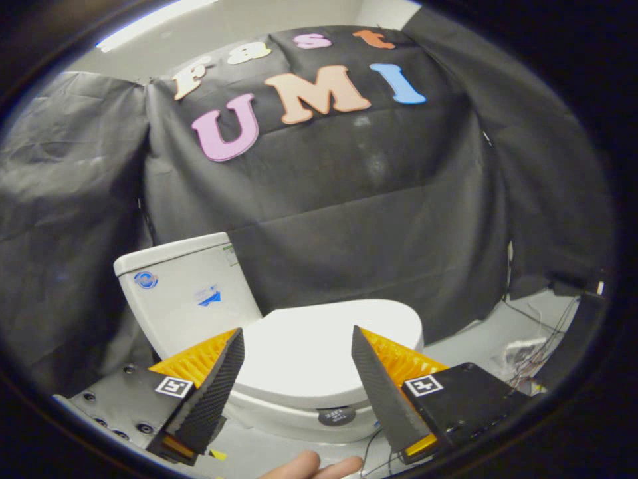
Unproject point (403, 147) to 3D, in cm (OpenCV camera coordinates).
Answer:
(31.8, -39.1, 69.8)

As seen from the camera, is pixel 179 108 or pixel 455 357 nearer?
pixel 455 357

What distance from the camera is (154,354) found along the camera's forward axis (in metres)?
0.399

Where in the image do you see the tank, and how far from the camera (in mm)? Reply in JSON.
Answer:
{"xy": [185, 293], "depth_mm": 387}

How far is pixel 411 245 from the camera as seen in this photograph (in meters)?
0.726

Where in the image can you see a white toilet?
(298,416)

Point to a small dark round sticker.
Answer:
(336, 416)

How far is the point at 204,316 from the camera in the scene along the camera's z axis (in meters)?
0.403

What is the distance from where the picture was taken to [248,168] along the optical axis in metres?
0.751

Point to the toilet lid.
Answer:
(304, 352)

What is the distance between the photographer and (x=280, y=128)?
70.0 centimetres

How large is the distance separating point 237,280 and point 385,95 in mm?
932

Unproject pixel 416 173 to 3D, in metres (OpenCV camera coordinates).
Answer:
(0.361, -0.277, 0.714)

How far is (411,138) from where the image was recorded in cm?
68.7

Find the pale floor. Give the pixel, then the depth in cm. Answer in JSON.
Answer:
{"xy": [470, 342], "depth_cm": 51.5}

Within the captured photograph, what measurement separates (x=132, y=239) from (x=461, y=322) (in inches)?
54.60

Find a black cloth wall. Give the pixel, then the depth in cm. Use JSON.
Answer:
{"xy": [371, 219], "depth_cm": 73.4}

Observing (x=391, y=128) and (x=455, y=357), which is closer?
(x=455, y=357)

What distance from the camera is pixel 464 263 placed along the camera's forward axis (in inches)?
27.03

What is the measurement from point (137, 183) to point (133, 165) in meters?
0.106

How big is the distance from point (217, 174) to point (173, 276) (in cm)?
55.1

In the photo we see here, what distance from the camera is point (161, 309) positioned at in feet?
1.059
